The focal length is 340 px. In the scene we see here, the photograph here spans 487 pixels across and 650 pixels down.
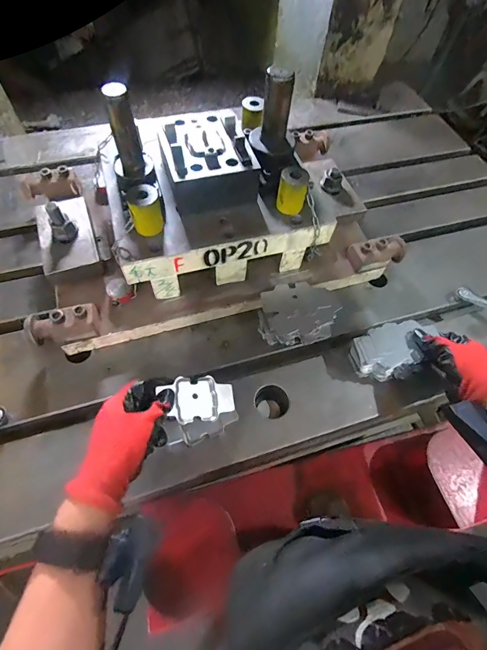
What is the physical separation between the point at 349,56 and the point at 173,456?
114.1cm

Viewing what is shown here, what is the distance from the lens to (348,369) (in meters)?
0.531

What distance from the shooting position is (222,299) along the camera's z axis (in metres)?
0.555

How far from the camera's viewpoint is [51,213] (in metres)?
0.528

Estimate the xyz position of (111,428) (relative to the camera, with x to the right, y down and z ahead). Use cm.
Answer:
(-13.8, 10.8, 35.1)

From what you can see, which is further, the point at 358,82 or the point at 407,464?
the point at 358,82

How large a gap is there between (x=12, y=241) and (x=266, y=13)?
1712mm

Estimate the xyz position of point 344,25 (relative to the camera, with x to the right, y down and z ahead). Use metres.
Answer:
(0.270, -0.802, 0.901)

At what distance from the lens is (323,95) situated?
3.300ft

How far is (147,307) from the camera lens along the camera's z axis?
541 millimetres

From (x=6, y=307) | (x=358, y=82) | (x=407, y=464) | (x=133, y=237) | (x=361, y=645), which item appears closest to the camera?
(x=361, y=645)

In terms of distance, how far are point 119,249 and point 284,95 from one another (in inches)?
12.48

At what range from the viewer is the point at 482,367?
429 mm

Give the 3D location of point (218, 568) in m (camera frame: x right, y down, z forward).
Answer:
(-0.031, 0.299, 0.414)

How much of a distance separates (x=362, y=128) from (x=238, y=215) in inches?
20.88

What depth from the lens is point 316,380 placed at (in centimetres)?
52.8

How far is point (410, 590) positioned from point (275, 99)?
0.556 metres

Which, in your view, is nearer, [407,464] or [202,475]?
[202,475]

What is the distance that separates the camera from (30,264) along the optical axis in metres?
0.627

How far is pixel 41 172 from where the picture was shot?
25.33 inches

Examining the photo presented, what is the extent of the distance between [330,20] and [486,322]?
2.842 feet

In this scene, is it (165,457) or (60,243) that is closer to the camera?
(165,457)

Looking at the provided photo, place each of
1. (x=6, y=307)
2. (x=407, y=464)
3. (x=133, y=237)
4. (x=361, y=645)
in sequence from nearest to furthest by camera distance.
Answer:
(x=361, y=645) → (x=133, y=237) → (x=407, y=464) → (x=6, y=307)
